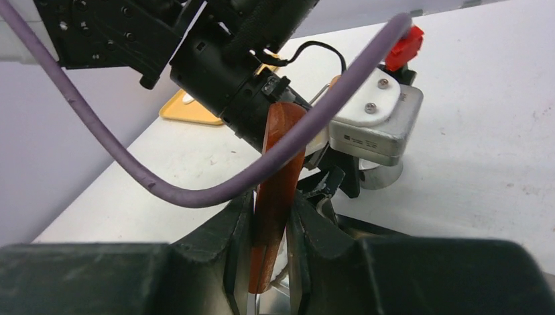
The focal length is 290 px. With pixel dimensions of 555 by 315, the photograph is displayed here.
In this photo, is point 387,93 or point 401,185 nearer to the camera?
point 387,93

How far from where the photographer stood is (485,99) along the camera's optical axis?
0.32m

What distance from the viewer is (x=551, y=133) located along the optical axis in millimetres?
259

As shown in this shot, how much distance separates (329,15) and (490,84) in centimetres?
42.3

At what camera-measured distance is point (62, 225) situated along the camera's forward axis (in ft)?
1.99

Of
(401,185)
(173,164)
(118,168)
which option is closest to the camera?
(401,185)

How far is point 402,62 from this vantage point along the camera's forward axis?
15.6cm

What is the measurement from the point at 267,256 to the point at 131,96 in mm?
745

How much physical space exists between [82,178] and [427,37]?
776mm

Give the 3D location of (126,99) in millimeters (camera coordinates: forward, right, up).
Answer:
(734, -385, 147)

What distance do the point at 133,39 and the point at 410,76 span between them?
164mm

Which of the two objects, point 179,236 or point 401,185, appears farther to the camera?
point 179,236

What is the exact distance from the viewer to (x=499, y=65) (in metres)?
0.34

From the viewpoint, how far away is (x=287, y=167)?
102 mm

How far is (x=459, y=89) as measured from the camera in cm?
34.5

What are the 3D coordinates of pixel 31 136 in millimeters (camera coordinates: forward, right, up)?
(609, -525, 44)

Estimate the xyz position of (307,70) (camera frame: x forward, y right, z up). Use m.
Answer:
(0.559, 0.057, 0.167)

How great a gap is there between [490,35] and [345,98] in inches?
16.38

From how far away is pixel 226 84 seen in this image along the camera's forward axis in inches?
8.10

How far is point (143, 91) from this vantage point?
0.76m

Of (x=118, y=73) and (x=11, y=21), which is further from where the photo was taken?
(x=118, y=73)

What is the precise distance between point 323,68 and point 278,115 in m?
0.47

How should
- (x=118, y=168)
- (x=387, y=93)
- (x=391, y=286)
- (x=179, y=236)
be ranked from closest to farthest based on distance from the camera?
(x=391, y=286), (x=387, y=93), (x=179, y=236), (x=118, y=168)
